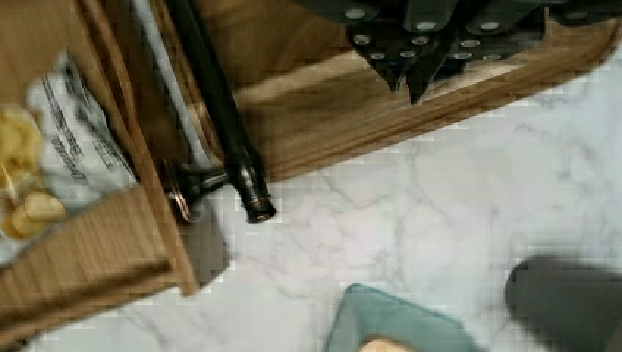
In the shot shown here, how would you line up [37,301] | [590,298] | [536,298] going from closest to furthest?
[590,298] → [536,298] → [37,301]

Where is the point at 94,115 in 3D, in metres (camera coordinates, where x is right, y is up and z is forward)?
(-0.176, 0.044, 0.359)

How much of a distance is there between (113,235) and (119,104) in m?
0.136

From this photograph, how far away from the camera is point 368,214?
0.412 meters

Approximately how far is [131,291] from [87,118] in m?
0.137

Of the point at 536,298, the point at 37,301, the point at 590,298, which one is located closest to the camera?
the point at 590,298

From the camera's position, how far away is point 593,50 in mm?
384

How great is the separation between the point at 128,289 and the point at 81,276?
0.078 meters

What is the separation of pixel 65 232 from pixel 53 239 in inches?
0.47

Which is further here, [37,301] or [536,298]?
[37,301]

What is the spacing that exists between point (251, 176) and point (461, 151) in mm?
195

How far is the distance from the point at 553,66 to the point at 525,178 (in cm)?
9.9

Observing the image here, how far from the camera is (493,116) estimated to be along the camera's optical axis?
1.337 ft

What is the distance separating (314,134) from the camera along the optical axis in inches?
15.78

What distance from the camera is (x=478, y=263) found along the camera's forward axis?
407 millimetres

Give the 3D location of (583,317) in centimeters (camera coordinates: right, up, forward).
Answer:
(16.9, -9.3, 28.9)

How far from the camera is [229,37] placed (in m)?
0.404

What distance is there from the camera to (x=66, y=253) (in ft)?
1.274

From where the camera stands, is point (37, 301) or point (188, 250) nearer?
point (188, 250)

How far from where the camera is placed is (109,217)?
15.30 inches

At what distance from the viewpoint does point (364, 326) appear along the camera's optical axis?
402 mm

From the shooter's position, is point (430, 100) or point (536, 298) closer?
point (536, 298)

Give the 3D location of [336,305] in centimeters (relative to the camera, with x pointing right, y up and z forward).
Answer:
(1.7, -12.2, 41.1)
